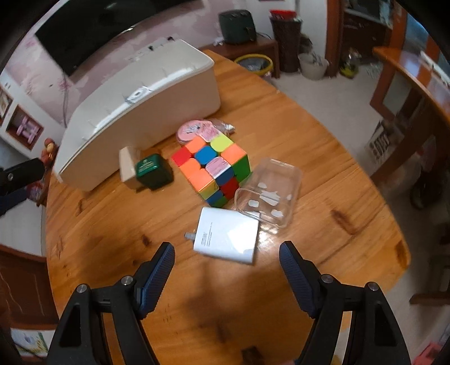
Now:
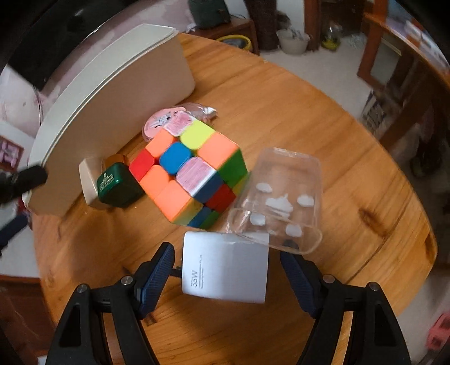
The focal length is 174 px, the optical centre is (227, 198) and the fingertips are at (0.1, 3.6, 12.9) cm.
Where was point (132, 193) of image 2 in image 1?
[163, 178]
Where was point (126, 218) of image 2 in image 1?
[152, 197]
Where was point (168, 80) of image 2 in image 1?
[202, 99]
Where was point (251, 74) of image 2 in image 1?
[266, 101]
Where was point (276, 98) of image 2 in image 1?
[280, 123]
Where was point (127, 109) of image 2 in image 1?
[164, 116]
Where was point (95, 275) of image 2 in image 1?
[113, 242]
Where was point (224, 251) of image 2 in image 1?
[228, 221]
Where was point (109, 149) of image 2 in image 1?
[146, 143]
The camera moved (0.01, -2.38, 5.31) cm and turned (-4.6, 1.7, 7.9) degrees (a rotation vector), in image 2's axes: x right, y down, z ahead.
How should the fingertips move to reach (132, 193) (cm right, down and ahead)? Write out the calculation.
In image 1: (163, 178)
Lens distortion: too large to triangulate
Estimated depth ≈ 14.4 cm
Right of the camera ≈ -8.9 cm
Down from the camera ≈ -0.5 cm
From the fingertips = (right, down, depth) - fingertips = (-8.9, -0.5, 14.4) - (0.1, 3.6, 12.9) = (-9.0, -4.1, 1.5) cm
Is that point where the fingertips would close? no
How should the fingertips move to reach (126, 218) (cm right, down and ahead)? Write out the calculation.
In image 1: (152, 197)
Lens distortion: significant, but it mostly cancels in the depth
With the camera's turn undone = (152, 197) rotated by (4.6, -1.7, -7.9) degrees = (145, 194)
Shift in y = 194 - 218 = -24 px
Pixels from centre = 194 - 198 = -4 px
Depth = (focal length × move down - pixels from centre × move ahead) / shift = (174 × (-2.38) - (-4) × 5.31) / (-24) = (-414.12 - (-21.24)) / (-24) = -392.88 / (-24) = 16.4 cm
Right of the camera ≈ -10.9 cm
Down from the camera ≈ 2.1 cm
From the fingertips = (right, down, depth) - fingertips = (-10.9, 2.1, 16.4) - (0.1, 3.6, 12.9) = (-11.0, -1.5, 3.5) cm
Is that point where the fingertips would close? no
